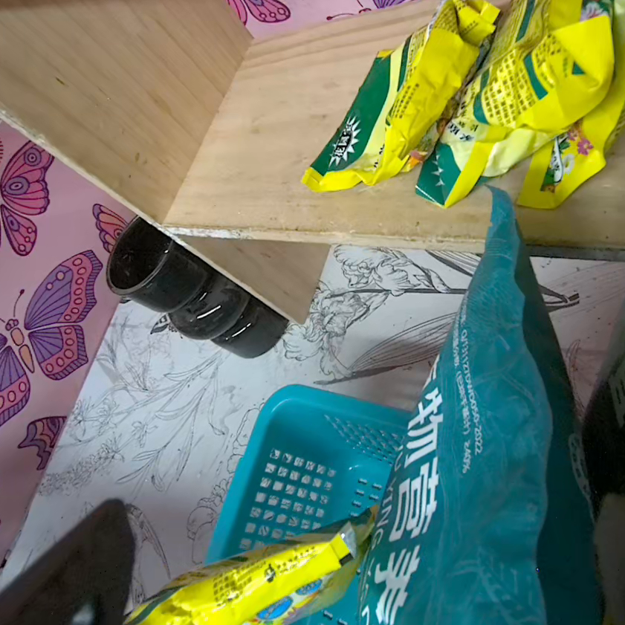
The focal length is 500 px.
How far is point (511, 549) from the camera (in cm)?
14.1
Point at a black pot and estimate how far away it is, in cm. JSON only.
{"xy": [160, 276], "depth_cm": 45.4}
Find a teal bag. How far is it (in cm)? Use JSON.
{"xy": [477, 570], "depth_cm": 14.6}
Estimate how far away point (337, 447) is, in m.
0.443
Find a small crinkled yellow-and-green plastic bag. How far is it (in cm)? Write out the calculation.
Location: (388, 133)
Edges: (352, 187), (466, 1)
Size in the image = √((466 − 352)² + (187 − 1)²) = 218 px
Physical size ≈ 11.7 cm
Depth = focal length × physical size / size in the image = 500 × 11.7 / 218 = 26.8 cm
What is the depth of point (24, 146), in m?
0.728
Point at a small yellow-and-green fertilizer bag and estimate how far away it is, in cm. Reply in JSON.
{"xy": [541, 80], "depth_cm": 18.5}
